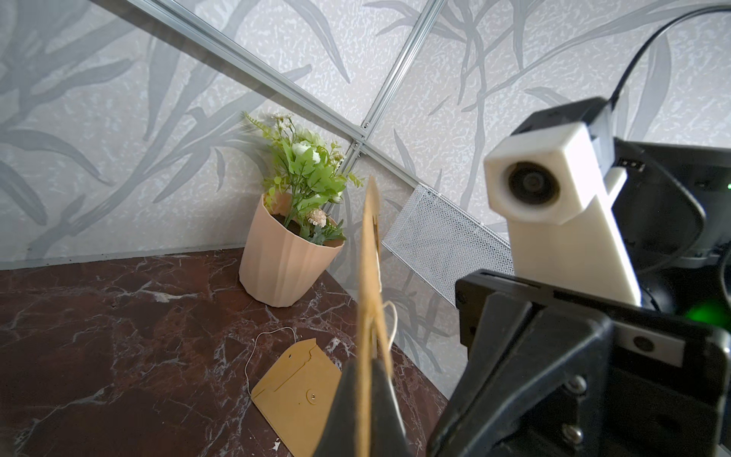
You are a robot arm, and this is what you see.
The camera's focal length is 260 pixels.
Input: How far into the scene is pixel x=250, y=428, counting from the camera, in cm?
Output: About 36.0 cm
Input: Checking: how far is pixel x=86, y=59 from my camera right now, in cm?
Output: About 32.5 cm
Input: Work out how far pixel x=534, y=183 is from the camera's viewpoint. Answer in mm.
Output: About 101 mm
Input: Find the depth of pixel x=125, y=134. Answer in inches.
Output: About 15.6 in
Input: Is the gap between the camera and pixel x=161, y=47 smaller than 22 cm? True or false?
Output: False
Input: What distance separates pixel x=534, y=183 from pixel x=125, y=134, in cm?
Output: About 54.2 cm
